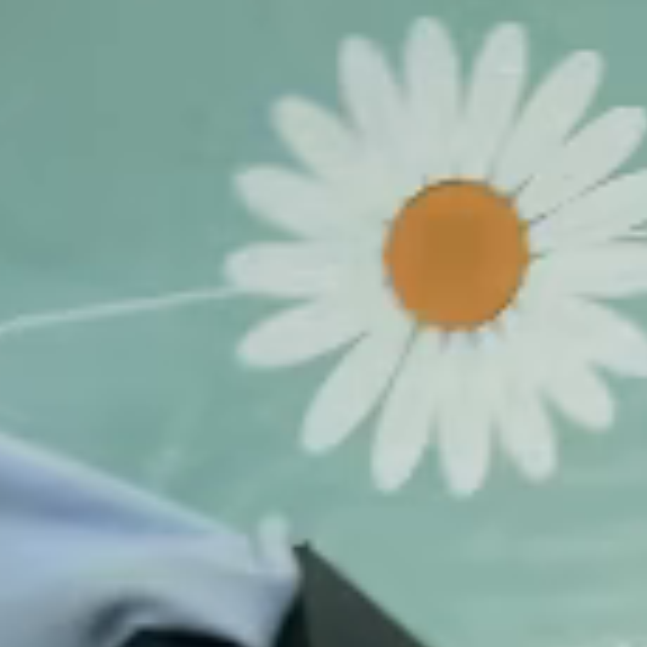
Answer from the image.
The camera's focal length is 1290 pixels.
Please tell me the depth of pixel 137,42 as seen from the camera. The z-distance from the camera to pixel 137,42 is 34.2 cm.
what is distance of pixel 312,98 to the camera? The camera is separated from pixel 312,98 by 35.1 cm.
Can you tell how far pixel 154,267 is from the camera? The picture puts pixel 154,267 at a depth of 34.7 cm.
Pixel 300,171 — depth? Measured from the camera, pixel 300,171 is 35.2 cm away.
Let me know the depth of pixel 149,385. The distance between the lens and pixel 149,385 is 34.8 cm.
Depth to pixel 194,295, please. Looking through the camera, pixel 194,295 is about 34.9 cm away.
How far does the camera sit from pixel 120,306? The depth of pixel 120,306 is 34.5 cm.
